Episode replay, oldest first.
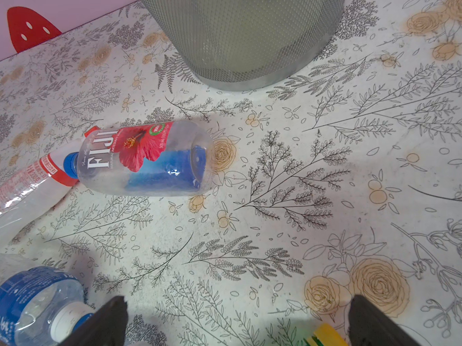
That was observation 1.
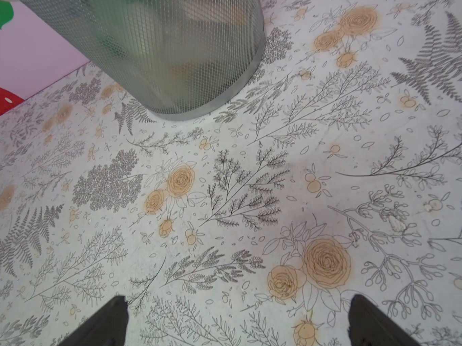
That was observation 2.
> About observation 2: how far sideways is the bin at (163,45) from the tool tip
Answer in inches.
2.8 inches to the left.
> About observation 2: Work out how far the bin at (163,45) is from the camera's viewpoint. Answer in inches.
8.4 inches.
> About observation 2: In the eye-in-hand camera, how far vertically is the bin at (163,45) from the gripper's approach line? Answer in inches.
3.9 inches up.
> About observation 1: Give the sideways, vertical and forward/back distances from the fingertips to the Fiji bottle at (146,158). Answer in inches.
3.3 inches to the left, 0.6 inches up, 4.9 inches forward.
